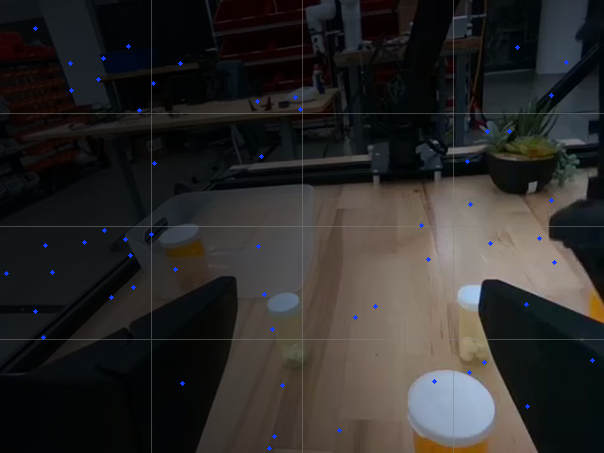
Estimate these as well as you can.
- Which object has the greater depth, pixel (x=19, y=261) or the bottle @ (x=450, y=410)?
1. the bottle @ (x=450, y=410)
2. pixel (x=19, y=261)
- 2.
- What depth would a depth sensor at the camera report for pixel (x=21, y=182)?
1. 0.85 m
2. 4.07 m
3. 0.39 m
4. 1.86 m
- 2.
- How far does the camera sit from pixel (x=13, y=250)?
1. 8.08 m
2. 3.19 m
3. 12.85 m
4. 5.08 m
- 2.
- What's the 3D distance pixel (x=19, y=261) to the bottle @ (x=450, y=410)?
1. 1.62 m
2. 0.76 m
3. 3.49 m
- 3.
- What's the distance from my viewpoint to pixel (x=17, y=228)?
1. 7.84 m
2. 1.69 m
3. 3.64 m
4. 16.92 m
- 3.
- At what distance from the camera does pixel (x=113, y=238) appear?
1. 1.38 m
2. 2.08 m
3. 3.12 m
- 3.
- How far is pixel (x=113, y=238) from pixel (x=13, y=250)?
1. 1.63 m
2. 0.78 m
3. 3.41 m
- 2.
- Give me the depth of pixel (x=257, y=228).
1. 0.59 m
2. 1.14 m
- 1.
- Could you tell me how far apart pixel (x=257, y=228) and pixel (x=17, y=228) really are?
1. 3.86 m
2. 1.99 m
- 1.
